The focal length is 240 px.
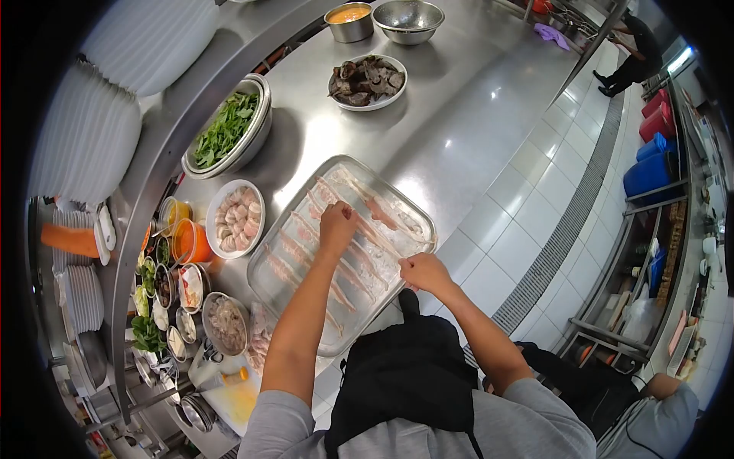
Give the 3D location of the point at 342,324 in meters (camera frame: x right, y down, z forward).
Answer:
(-0.106, 0.203, 0.559)

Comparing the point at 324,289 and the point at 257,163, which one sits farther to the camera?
the point at 257,163

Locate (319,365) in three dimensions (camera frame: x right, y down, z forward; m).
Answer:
(-0.177, 0.331, 0.557)

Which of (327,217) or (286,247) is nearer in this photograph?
(327,217)

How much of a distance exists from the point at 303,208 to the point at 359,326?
0.337 metres

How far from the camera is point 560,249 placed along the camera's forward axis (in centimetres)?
131.1

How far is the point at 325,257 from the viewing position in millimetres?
439

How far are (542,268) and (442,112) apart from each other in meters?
1.290

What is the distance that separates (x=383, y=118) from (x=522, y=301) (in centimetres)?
139.2

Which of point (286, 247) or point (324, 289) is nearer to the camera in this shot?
point (324, 289)

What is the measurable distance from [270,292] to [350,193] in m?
0.345

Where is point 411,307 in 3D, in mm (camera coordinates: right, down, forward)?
(144, 356, 1267)

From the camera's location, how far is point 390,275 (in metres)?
0.570

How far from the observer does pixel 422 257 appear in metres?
0.484

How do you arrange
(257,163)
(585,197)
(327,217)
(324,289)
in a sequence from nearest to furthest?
1. (324,289)
2. (327,217)
3. (257,163)
4. (585,197)

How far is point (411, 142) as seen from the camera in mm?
592

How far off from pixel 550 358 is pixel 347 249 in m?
1.419

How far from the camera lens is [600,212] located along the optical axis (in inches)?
47.28

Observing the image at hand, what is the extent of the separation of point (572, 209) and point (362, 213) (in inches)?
62.64

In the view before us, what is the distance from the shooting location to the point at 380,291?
0.565m

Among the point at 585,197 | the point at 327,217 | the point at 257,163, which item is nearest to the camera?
the point at 327,217

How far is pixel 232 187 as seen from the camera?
58.9cm

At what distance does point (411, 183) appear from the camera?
587 mm
